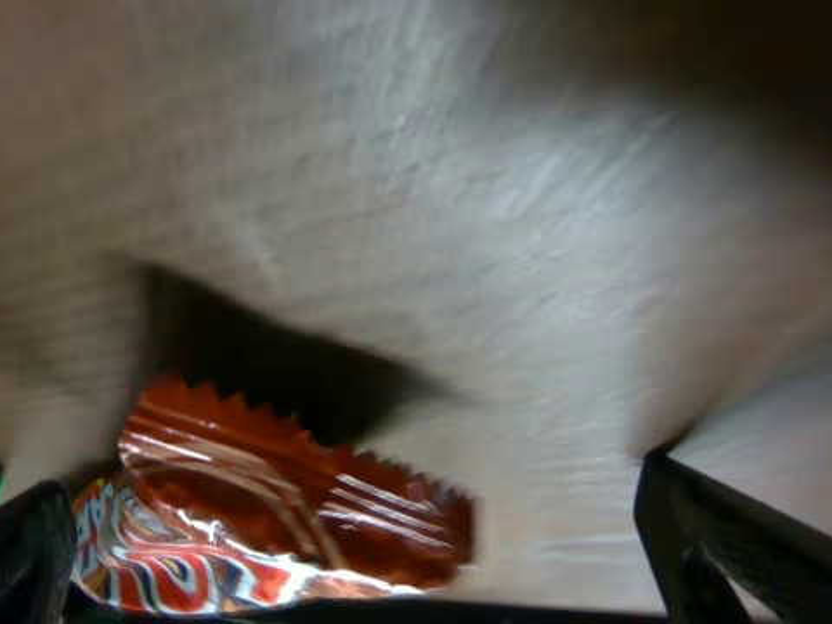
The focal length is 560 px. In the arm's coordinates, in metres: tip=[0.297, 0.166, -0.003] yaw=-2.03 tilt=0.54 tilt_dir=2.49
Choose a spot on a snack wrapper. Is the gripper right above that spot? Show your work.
Snack wrapper: at (248, 519)
Going straight down, the gripper lands at: (340, 516)
Offset right in the image ≈ -0.012 m
Offset up in the image ≈ 0.012 m
Image right, in the arm's axes = (cos(yaw), sin(yaw)) = (cos(-2.03), sin(-2.03)) = (-0.443, -0.896)
Image up, in the arm's axes = (-sin(yaw), cos(yaw)) = (0.896, -0.443)
Move = offset right × image right + offset up × image up = -0.012 × (-0.443, -0.896) + 0.012 × (0.896, -0.443) = (0.016, 0.005) m
New position = tip + move = (0.297, 0.166) + (0.016, 0.005) = (0.313, 0.171) m
Distance to move = √(0.016² + 0.005²) = 0.017 m
Lined up (within 0.02 m)? 0.017 < 0.02, so yes
